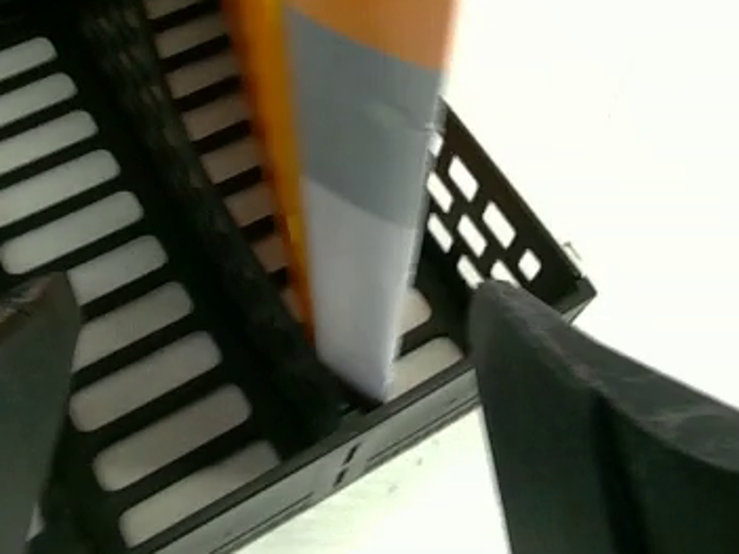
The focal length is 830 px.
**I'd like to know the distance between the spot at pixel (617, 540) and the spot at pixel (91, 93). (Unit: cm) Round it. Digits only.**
32

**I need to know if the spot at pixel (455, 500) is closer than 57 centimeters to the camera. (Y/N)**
Y

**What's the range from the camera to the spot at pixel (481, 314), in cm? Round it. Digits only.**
15

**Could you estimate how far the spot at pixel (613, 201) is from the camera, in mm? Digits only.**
372

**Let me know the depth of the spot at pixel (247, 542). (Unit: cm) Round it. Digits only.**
29

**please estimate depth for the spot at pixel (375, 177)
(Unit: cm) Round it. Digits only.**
13

